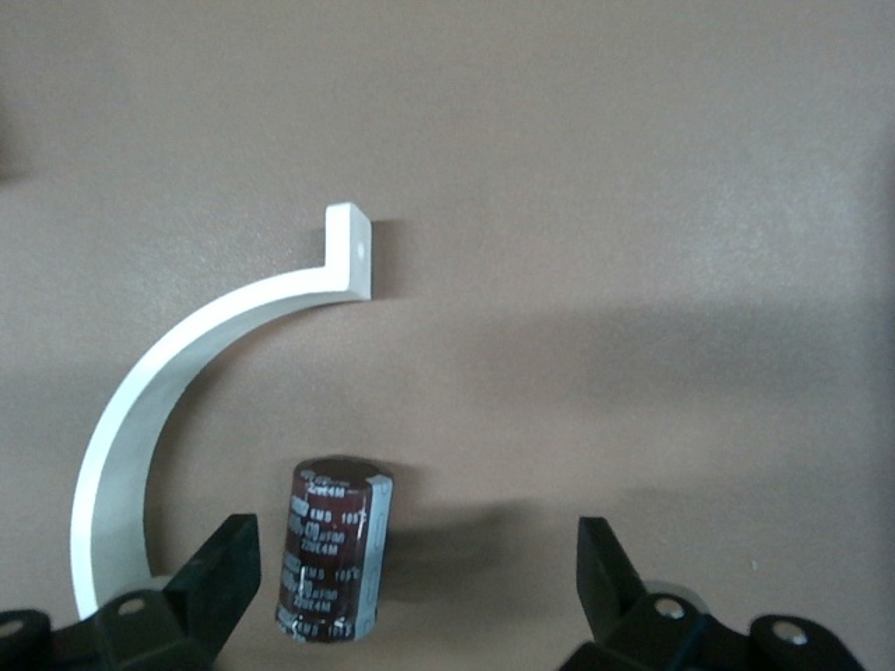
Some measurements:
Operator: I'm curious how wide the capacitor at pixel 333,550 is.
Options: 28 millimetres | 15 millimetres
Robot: 28 millimetres
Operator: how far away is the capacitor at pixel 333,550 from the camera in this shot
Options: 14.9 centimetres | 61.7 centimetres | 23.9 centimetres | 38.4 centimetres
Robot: 14.9 centimetres
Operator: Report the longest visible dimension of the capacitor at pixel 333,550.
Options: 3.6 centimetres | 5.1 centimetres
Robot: 5.1 centimetres
